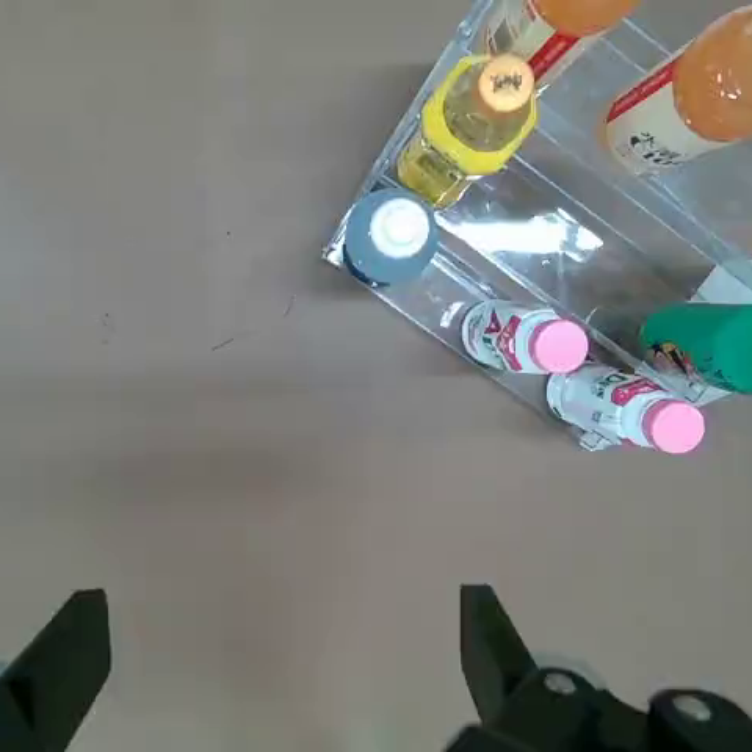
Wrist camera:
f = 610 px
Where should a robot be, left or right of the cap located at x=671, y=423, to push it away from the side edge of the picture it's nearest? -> Right
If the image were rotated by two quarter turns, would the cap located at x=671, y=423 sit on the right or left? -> Left
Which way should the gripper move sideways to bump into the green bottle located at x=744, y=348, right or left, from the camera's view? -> Right
